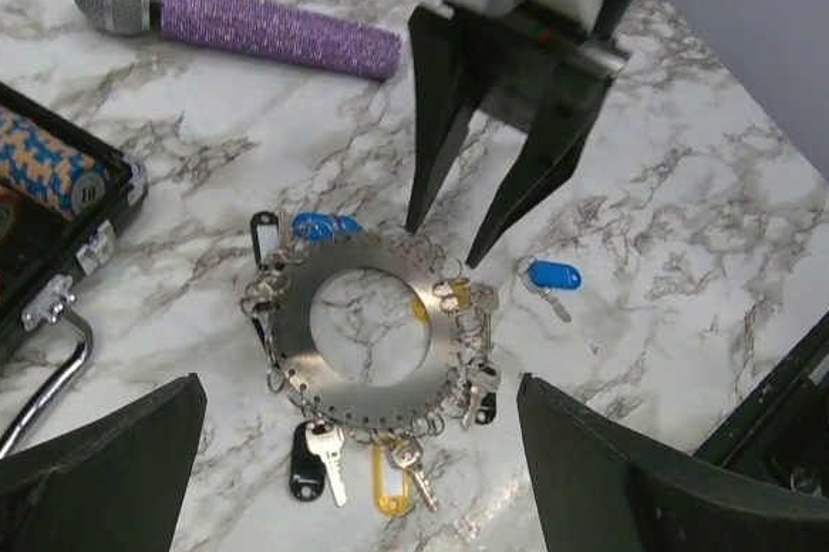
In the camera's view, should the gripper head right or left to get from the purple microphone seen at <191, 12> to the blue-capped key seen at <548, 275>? right
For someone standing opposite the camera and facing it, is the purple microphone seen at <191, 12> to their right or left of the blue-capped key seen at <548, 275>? right
